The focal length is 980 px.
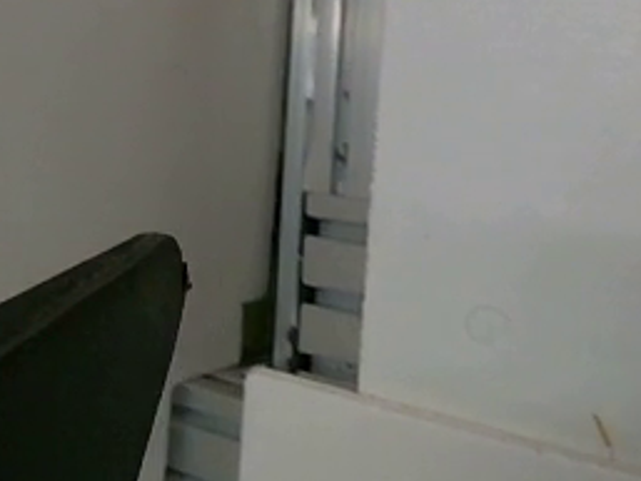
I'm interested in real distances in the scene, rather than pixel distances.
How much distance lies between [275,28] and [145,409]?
0.34 m

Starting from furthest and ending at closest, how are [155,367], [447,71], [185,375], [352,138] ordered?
1. [185,375]
2. [352,138]
3. [447,71]
4. [155,367]

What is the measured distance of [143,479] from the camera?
45.2 centimetres

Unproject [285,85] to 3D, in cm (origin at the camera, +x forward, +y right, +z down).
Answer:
(47.7, -1.6, -7.5)

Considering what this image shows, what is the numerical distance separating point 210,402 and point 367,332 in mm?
93

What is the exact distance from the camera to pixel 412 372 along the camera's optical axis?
37.9cm

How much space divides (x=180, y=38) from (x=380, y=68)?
8.8 cm

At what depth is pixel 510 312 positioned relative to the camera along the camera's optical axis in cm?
34.9

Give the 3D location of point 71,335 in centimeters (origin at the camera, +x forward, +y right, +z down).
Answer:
(12.1, -2.8, 1.1)

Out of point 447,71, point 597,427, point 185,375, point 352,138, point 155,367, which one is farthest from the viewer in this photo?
point 185,375

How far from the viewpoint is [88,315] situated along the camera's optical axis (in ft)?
0.41

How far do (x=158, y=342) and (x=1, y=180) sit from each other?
23.5 cm

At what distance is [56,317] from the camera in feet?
0.39

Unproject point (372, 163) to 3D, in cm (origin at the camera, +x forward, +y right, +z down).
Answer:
(39.9, 2.2, -3.2)

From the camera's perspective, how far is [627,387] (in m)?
0.32

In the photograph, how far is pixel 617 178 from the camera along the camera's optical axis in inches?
12.51

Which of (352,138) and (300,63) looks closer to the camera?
(352,138)

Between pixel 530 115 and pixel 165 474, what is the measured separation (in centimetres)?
24.1

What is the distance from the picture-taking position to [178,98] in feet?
1.39

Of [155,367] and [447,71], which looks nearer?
[155,367]

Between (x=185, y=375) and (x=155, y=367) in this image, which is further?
(x=185, y=375)

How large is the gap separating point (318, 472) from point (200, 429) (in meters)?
0.07

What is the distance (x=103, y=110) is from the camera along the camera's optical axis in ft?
1.30
